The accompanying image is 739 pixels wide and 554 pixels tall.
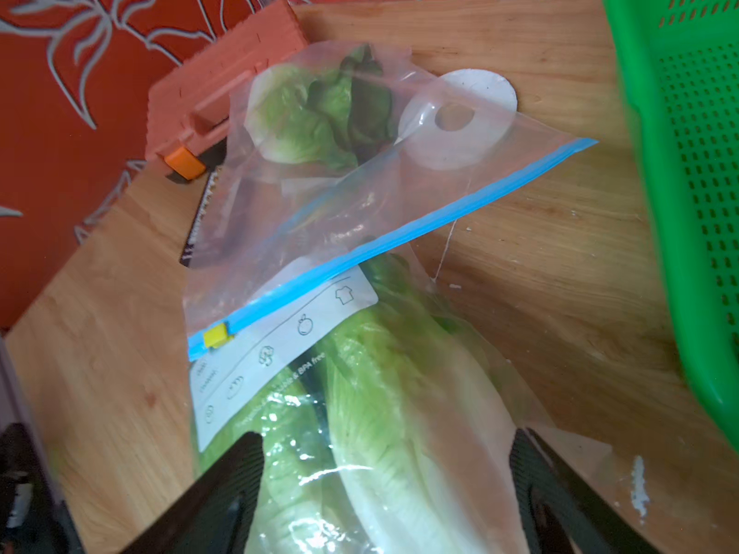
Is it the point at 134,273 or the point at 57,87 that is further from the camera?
the point at 57,87

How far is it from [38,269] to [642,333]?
805mm

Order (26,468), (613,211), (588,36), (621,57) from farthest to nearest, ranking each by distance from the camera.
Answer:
1. (26,468)
2. (588,36)
3. (613,211)
4. (621,57)

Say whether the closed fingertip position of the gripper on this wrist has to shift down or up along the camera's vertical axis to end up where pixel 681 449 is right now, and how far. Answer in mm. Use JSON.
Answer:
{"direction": "down", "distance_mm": 45}

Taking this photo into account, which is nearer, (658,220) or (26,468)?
(658,220)

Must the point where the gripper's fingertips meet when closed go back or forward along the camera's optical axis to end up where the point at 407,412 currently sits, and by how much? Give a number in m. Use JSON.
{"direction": "forward", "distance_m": 0.044}

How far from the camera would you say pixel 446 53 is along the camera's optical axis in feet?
1.22

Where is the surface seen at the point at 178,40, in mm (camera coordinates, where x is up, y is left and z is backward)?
(398, 341, -574)

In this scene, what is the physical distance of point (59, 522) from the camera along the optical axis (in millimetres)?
323

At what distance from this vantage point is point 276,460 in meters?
0.16

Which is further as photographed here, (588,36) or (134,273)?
(134,273)

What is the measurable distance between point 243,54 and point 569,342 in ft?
1.73

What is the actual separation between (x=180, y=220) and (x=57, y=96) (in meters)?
0.27

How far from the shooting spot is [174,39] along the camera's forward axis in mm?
568

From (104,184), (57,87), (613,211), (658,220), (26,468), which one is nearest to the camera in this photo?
(658,220)

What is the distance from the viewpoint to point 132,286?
0.44 m

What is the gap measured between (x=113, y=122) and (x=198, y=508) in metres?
0.69

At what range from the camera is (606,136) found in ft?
0.84

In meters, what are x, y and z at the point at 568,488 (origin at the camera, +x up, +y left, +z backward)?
(-0.044, -0.045, -0.068)

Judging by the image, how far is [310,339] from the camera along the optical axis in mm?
174

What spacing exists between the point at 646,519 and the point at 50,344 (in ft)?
2.16

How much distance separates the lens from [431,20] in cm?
41.4

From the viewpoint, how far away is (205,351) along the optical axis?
206 millimetres

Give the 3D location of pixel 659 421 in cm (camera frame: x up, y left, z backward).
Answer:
(-8.2, -17.6, -17.8)

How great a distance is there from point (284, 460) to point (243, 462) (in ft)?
0.28

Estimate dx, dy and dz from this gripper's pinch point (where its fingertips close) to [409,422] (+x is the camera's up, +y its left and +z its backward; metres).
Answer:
(-0.012, -0.011, -0.042)

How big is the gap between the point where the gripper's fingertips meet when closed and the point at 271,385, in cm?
10.0
